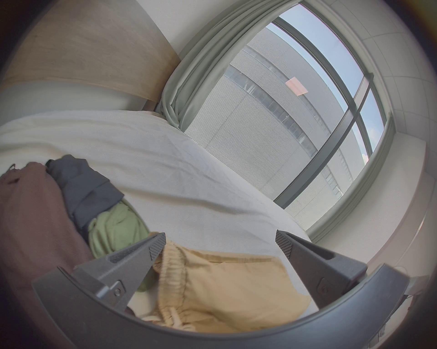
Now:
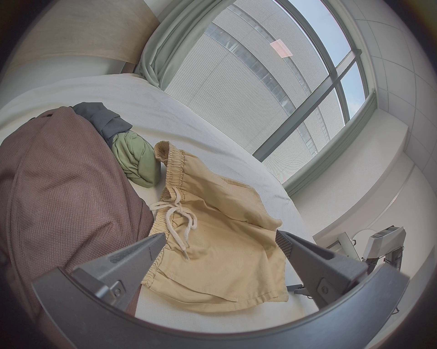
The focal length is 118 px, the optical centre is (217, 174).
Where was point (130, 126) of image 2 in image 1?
[121, 196]
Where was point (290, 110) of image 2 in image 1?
[311, 151]
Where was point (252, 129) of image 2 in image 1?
[273, 174]
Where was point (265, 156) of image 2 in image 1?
[288, 202]
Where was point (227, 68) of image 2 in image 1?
[247, 110]
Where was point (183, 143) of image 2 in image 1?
[196, 208]
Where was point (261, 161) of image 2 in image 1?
[284, 208]
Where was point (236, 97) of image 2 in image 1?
[257, 140]
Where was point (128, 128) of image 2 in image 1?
[115, 201]
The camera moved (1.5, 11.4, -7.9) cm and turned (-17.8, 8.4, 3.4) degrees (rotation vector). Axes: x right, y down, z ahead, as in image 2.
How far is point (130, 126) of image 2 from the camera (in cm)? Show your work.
Same point in image 1: (121, 196)
Lens distortion: too large to triangulate
Depth ≈ 22.7 cm
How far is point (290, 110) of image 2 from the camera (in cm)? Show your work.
Same point in image 1: (311, 151)
Lens distortion: too large to triangulate
Depth ≈ 120.0 cm
